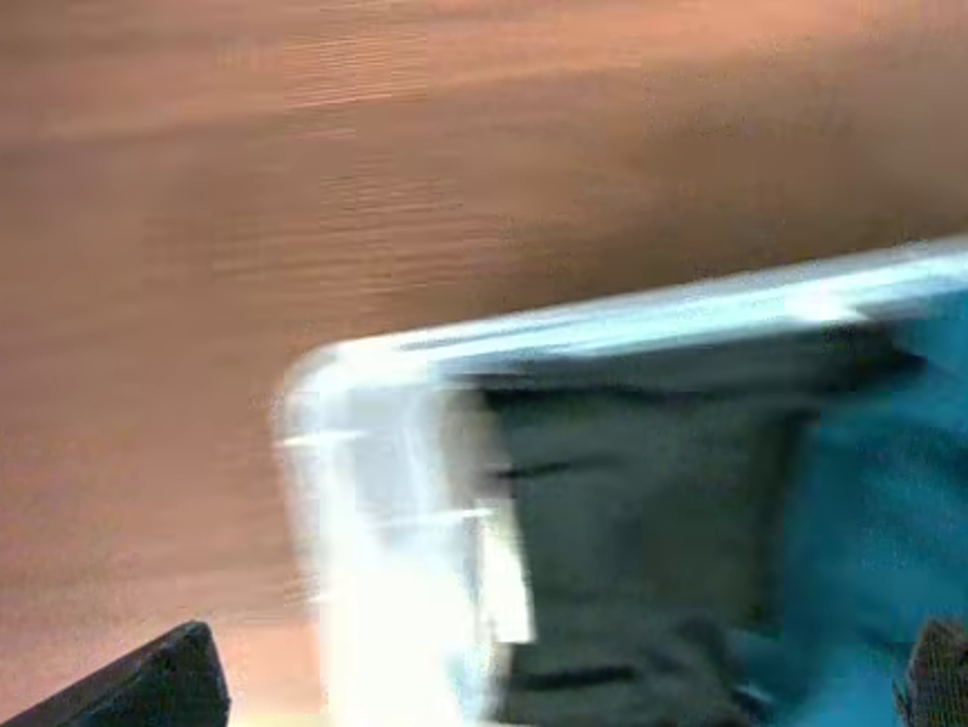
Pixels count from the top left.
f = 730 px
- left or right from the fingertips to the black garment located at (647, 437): right
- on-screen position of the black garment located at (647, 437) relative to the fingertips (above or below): above
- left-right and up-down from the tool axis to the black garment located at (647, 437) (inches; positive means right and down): [1.4, 3.6]
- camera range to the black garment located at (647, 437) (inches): 13.3
